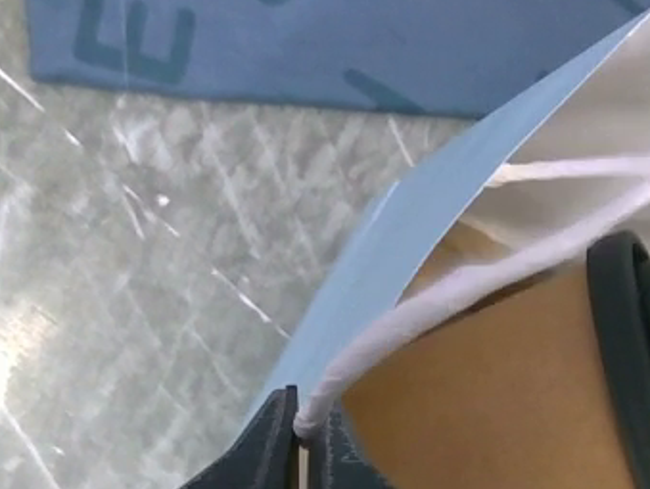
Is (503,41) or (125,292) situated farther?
(503,41)

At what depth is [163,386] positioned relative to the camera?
1.312 feet

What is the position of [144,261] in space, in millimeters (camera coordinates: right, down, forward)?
(-96, 10, 406)

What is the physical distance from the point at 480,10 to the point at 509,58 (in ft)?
0.109

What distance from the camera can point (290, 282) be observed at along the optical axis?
1.389 feet

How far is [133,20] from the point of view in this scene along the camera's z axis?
16.12 inches

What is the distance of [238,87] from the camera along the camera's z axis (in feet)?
1.385

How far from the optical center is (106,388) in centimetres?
39.3

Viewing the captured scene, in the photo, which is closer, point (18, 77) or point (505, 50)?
point (18, 77)

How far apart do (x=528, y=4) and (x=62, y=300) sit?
0.324m

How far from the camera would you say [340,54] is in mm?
437

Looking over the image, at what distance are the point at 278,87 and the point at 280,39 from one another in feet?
0.088

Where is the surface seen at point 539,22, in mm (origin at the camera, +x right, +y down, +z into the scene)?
(131, -135, 471)

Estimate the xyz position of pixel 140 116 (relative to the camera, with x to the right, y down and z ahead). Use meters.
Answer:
(-0.099, -0.068, 0.416)

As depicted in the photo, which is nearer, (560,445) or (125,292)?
(560,445)

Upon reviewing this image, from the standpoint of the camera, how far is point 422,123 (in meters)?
0.454

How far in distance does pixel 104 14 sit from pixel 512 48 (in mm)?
235

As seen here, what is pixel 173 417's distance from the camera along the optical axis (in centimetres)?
39.9

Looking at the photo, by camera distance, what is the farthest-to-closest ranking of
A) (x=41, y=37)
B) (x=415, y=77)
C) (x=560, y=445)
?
(x=415, y=77) → (x=41, y=37) → (x=560, y=445)

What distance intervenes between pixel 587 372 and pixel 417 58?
33.2 centimetres

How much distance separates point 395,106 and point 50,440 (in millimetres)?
264

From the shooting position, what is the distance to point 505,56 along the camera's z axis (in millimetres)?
462

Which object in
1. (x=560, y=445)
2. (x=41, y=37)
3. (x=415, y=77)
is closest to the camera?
(x=560, y=445)
